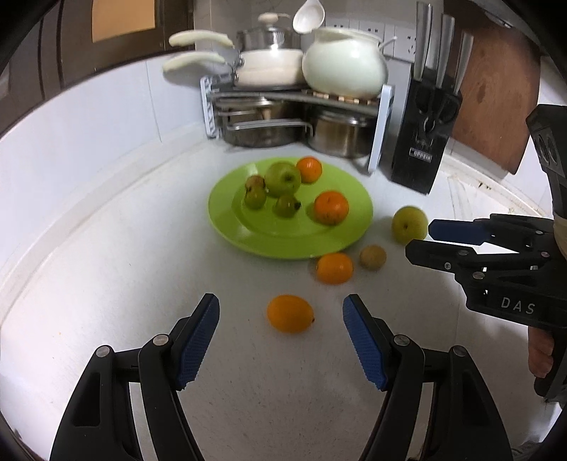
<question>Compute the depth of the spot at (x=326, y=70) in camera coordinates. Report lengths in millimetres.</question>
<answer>265 mm, roughly.</answer>
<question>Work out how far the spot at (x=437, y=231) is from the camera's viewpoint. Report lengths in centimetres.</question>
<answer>Looks like 15.4 cm.</answer>
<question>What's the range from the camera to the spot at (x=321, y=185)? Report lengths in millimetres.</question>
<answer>Around 327 mm.</answer>
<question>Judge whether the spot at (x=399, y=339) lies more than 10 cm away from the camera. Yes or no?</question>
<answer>no</answer>
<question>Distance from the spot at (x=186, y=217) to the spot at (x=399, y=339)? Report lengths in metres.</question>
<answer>They're about 0.291 m apart.</answer>
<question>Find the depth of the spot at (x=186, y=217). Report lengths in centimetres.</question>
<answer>Somewhere near 28.7 cm.</answer>
